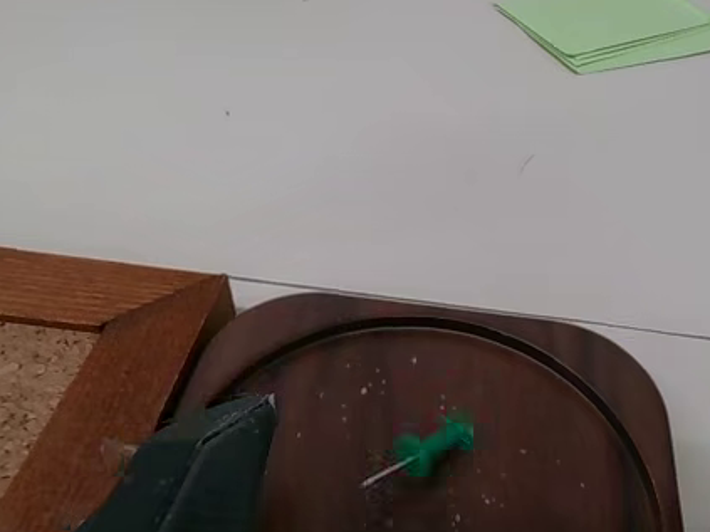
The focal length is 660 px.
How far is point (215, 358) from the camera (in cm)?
12.9
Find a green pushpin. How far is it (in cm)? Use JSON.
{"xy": [418, 455], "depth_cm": 12.1}
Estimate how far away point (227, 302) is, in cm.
14.3
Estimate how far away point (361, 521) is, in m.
0.11
